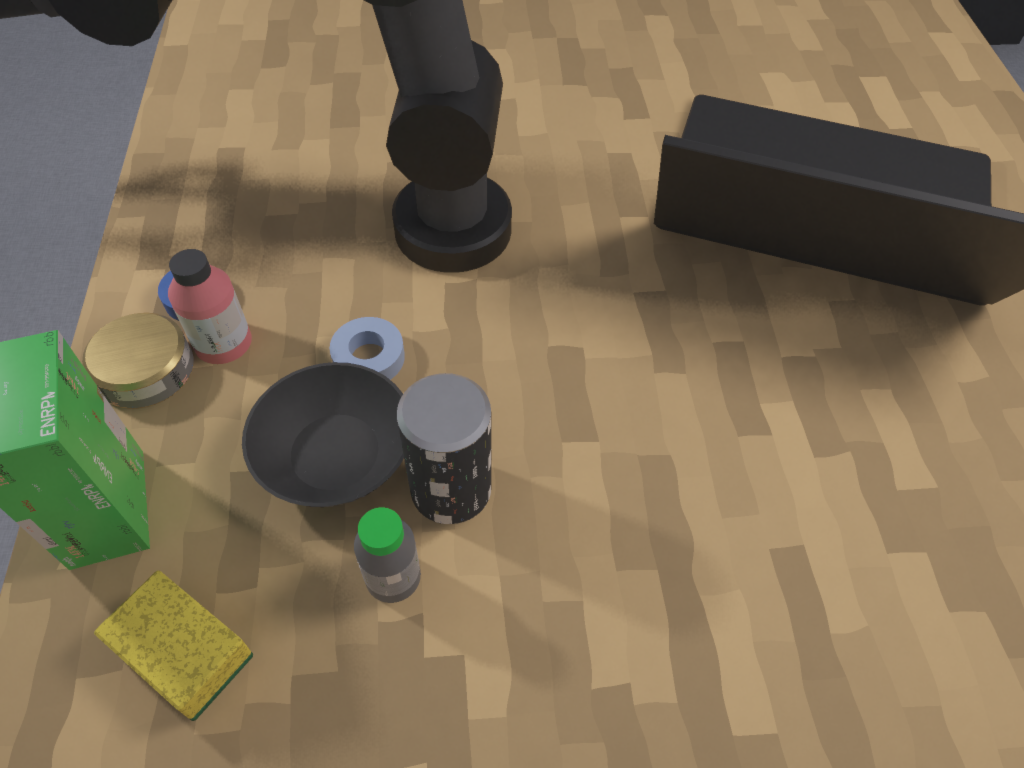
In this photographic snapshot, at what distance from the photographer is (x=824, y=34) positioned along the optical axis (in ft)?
3.46

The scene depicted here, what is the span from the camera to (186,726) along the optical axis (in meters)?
0.56

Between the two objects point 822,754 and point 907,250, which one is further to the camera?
point 907,250

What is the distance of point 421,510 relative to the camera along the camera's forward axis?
64.6 centimetres

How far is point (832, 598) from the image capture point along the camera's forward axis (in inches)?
24.52

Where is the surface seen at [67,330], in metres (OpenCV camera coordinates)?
(-1.007, -0.121, 1.850)

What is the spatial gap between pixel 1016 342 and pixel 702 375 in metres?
0.31

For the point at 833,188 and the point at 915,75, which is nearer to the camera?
the point at 833,188

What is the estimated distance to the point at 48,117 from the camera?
227.8 cm

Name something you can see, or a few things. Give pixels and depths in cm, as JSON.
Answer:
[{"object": "laptop", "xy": [840, 204], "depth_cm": 65.6}, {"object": "bowl", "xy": [324, 435], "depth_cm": 69.2}]

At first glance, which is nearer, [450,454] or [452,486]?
[450,454]

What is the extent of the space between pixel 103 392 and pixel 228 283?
0.14 m

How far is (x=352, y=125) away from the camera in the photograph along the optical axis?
0.93 metres

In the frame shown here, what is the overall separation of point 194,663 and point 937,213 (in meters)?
0.63

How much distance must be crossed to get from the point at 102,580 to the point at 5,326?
1.52m

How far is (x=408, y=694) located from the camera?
0.58 meters

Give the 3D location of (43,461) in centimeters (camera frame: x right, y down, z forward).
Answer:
(-29.4, 4.9, 51.2)

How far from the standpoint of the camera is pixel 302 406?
69.7 centimetres
